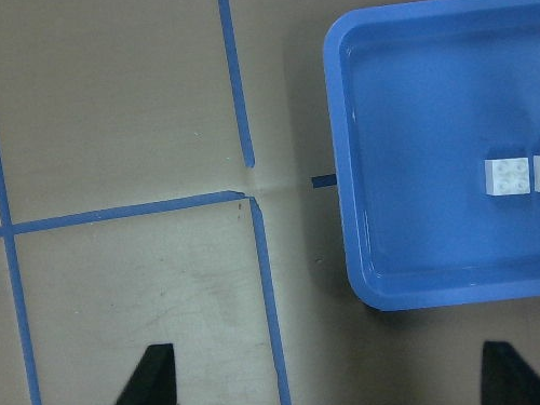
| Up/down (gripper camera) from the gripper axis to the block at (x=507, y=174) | Up |
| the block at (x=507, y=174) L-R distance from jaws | Right by 18 cm |
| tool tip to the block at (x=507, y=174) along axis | 29 cm |
